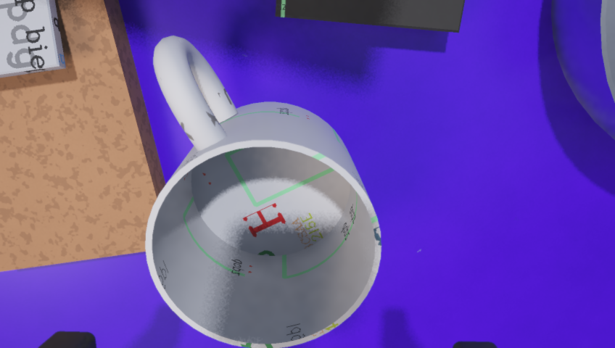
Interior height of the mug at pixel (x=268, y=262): 5.6 centimetres
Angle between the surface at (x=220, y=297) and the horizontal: 90 deg
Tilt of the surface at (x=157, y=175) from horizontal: 90 deg
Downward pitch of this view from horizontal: 70 deg
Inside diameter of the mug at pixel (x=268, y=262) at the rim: 6.7 centimetres
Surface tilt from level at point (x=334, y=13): 0 deg
